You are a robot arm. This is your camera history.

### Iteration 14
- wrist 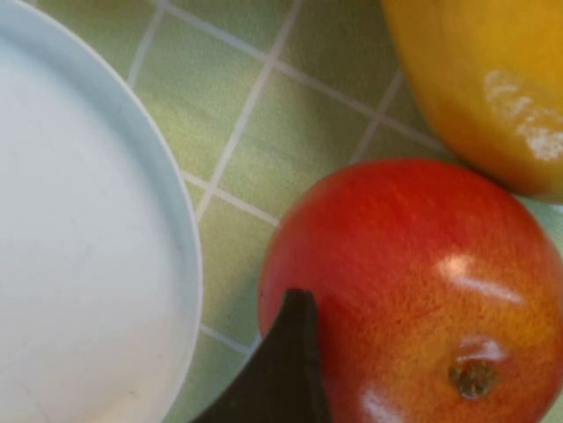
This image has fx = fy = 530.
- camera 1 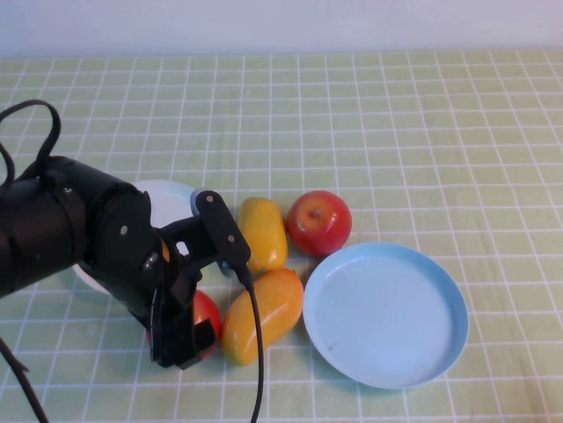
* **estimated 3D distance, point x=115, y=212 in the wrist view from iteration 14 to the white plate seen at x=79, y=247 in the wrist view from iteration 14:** 2.0 cm
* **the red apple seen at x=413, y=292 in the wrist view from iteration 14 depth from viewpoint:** 11.4 cm

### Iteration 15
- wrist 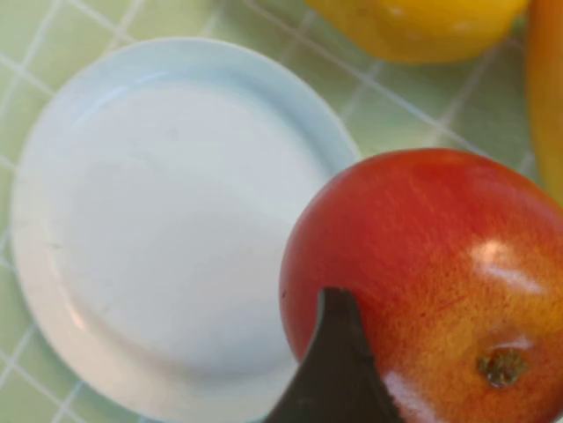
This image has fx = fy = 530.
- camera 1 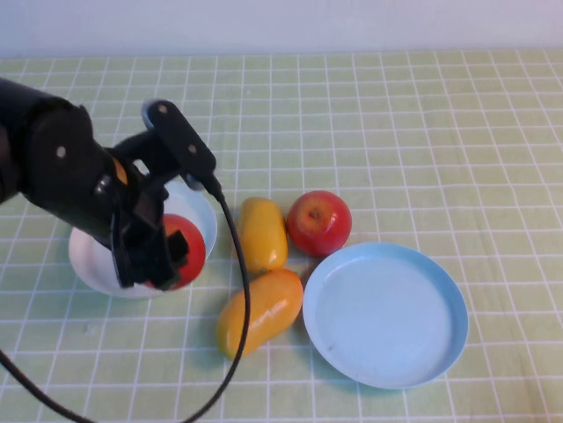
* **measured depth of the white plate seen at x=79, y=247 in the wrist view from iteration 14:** 19.5 cm
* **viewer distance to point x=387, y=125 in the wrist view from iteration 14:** 17.7 cm
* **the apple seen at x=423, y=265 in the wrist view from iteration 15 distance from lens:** 11.4 cm
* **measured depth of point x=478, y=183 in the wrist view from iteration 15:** 12.2 cm
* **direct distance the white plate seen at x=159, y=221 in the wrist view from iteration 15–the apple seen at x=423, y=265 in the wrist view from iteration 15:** 19.2 cm
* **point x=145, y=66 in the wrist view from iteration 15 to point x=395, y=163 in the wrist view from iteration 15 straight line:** 17.4 cm
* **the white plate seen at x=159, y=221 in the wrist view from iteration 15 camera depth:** 28.2 cm
